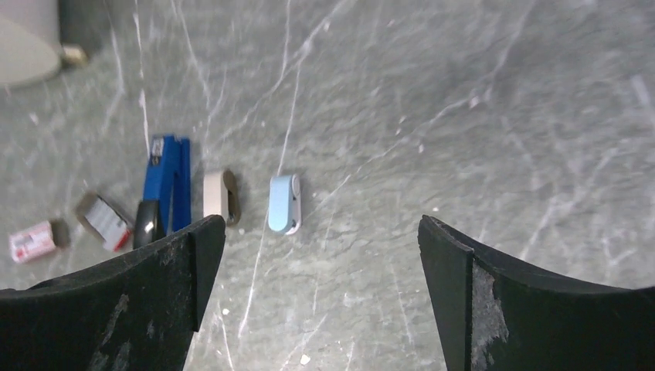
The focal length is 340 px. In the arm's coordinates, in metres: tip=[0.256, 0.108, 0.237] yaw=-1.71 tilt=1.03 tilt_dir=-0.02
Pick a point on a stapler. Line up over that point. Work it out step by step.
Stapler: pixel (167, 185)
Where the gripper would land: (371, 231)
Offset right in the picture ≈ -0.229 m
Offset up in the picture ≈ 0.053 m
Picture right, in the arm's axes = (cos(yaw), sin(yaw)) = (cos(-1.71), sin(-1.71)) = (-0.139, -0.990)
Picture up, in the arm's axes = (-sin(yaw), cos(yaw)) = (0.990, -0.139)
Move = offset right · picture right + offset up · picture up = -0.229 · (-0.139, -0.990) + 0.053 · (0.990, -0.139) = (0.084, 0.219) m
Target = tip + move = (0.256, 0.108) + (0.084, 0.219) = (0.340, 0.327) m
Distance to move = √(0.084² + 0.219²) = 0.235 m
Lined up already (within 0.02 m)? 0.235 ≥ 0.02, so no
